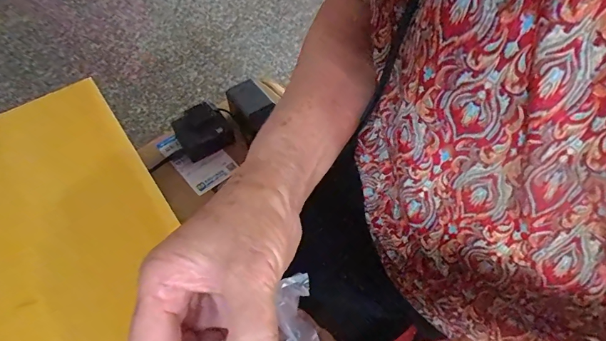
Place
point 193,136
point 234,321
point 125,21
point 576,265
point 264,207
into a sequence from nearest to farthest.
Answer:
point 234,321
point 264,207
point 576,265
point 193,136
point 125,21

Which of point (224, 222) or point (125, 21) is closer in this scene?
point (224, 222)

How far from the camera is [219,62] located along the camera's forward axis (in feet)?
3.80

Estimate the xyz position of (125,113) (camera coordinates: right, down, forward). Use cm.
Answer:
(-46.5, -14.8, 104.4)

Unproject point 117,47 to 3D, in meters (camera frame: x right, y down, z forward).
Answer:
(-0.565, -0.374, 1.216)

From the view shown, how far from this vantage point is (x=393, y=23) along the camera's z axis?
0.845 ft

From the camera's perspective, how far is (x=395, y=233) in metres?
0.32

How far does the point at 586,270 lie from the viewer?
22.3 cm

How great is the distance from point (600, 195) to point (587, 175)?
1.0 cm

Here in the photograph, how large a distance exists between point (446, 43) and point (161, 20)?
1.27 meters

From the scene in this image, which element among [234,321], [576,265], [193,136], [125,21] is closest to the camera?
[234,321]

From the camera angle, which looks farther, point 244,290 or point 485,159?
point 485,159

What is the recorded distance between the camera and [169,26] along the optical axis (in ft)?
4.15

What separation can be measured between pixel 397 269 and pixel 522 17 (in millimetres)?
206

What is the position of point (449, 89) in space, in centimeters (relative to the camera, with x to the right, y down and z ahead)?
(8.0, -4.4, 21.7)

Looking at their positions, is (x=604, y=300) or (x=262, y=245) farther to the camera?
(x=604, y=300)

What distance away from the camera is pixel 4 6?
1.40 m

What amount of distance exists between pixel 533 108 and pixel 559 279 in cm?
10.8

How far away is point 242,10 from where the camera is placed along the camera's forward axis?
1281 mm

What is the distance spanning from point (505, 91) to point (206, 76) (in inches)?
40.53

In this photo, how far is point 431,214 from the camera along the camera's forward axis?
27.8 centimetres

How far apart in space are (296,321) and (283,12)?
1.23 m

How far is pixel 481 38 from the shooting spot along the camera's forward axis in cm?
19.3
